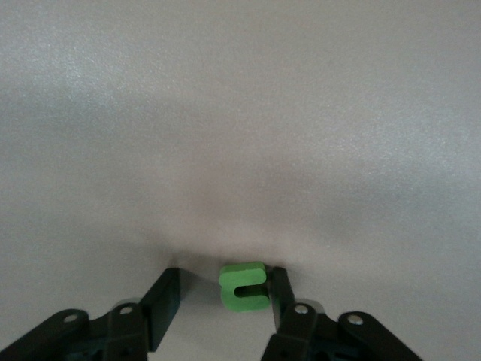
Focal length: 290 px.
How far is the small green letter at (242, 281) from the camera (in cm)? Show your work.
Physical span ≈ 2.3 cm
Opposite edges: (241, 264), (246, 310)
Apparent span = √((246 − 241)² + (310 − 264)²) = 46 px
Distance = focal length × physical span / apparent span = 290 × 2.3 / 46 = 14.5 cm
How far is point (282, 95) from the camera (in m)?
0.138
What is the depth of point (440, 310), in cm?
15.7
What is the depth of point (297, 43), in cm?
13.4
